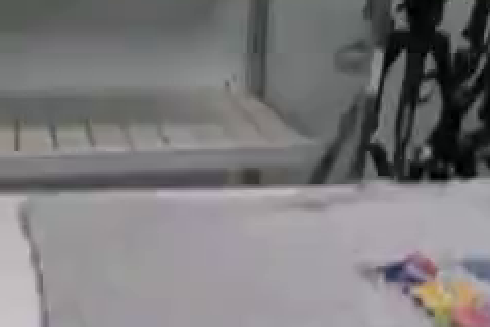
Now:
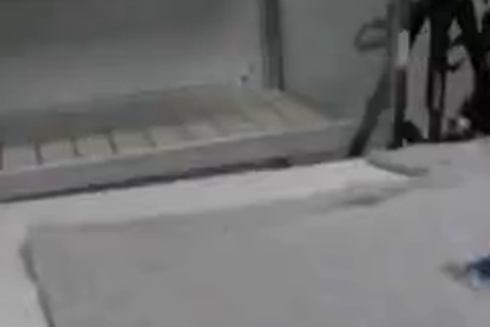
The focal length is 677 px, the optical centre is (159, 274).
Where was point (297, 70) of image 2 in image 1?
[277, 83]
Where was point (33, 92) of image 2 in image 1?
[19, 74]
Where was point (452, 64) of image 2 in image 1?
[422, 96]
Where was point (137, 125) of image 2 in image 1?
[117, 120]
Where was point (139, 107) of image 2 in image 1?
[122, 100]
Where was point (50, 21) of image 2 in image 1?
[43, 6]
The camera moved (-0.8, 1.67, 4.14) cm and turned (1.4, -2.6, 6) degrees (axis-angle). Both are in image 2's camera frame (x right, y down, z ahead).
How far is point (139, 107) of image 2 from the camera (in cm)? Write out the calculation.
Match in image 1: (122, 100)
Lens distortion: small
Without the rotation = (122, 100) rotated by (-1.4, 2.6, -6) degrees = (136, 121)
Shift in y = 121 − 107 = 14 px
Pixels from centre = 121 − 274 = -153 px
Depth = (focal length × move down − pixels from centre × move ahead) / shift = (677 × 1.67 − (-153) × 4.14) / 14 = (1130.59 − (-633.42)) / 14 = 1764.01 / 14 = 126.0 cm
